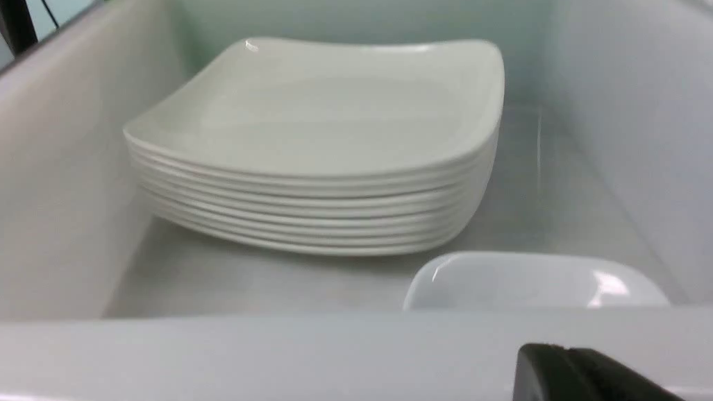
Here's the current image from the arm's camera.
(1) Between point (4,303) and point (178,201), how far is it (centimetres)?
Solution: 12.3cm
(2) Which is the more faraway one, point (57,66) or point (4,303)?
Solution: Point (57,66)
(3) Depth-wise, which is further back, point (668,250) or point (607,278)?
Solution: Point (668,250)
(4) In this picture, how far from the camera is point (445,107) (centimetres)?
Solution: 45.9cm
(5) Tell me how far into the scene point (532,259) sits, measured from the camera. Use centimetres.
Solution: 33.4cm
